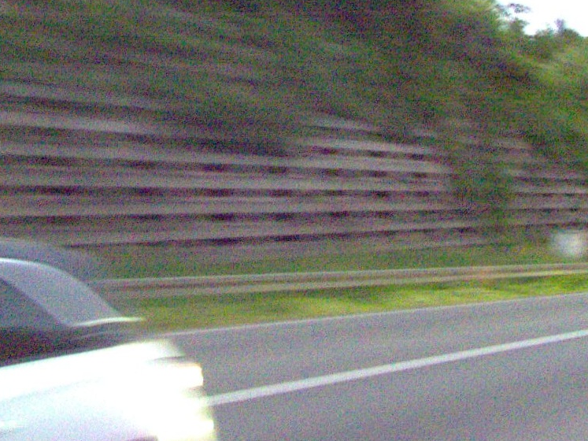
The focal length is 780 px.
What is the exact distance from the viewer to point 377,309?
15793mm

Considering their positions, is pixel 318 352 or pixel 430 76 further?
pixel 430 76

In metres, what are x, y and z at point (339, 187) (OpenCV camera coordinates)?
(1.26, -0.93, 23.32)

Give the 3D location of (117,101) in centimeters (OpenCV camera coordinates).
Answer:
(-396, -259, 1723)

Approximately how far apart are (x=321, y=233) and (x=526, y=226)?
12.3 m

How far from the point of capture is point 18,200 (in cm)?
1486

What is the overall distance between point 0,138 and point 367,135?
12.8m

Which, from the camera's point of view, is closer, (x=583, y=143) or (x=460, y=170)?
(x=460, y=170)

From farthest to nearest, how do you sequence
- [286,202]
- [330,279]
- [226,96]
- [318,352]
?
1. [286,202]
2. [226,96]
3. [330,279]
4. [318,352]

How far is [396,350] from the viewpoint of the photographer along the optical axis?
1032cm

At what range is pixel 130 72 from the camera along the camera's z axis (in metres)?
17.9

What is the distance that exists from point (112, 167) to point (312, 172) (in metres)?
7.04

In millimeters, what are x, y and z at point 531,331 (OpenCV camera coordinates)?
(3596, 1649, 12897)

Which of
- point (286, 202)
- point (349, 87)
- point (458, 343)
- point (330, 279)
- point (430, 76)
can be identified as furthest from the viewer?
point (430, 76)

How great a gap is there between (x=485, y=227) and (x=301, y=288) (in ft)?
49.1

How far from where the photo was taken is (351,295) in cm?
1651

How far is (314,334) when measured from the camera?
11694 mm

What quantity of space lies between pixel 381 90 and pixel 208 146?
29.1 ft

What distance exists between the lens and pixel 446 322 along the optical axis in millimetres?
13797

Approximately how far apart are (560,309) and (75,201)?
395 inches

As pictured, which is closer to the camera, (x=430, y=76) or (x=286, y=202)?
(x=286, y=202)

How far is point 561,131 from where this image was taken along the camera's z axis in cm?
3542

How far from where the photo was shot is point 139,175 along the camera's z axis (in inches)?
685
